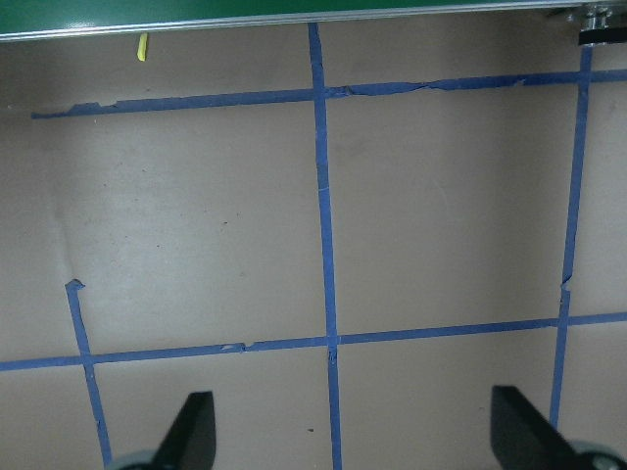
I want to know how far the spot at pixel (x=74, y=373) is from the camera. 0.454 m.
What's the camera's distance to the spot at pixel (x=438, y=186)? 0.422 m.
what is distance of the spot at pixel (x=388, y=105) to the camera 0.400 m.
